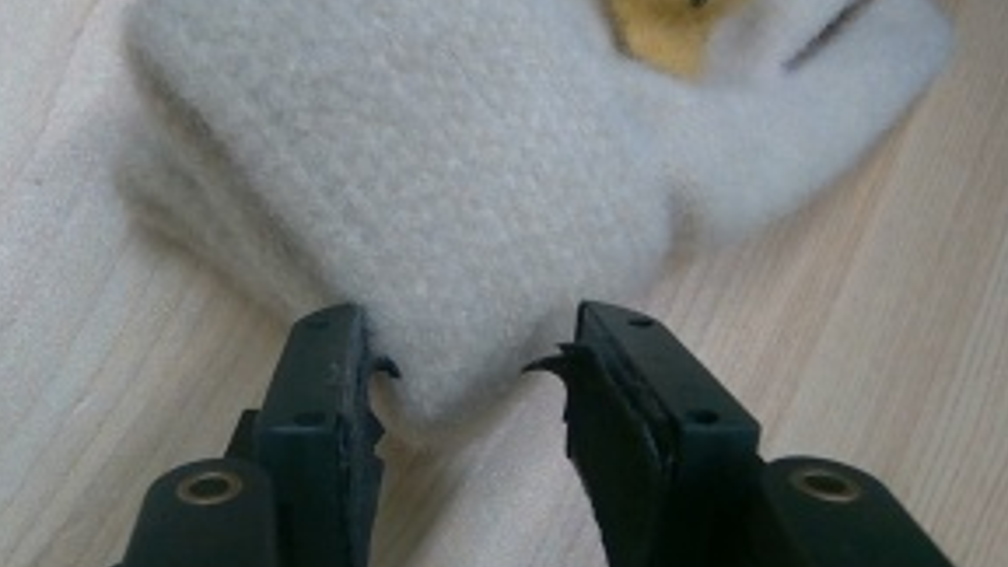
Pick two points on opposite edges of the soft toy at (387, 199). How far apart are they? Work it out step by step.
Real span: about 12.6 cm
Endpoints: (134, 199), (803, 199)
Apparent span = 803 - 134 = 669 px
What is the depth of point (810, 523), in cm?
6.8
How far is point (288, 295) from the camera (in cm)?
11.6
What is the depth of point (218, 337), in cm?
12.6
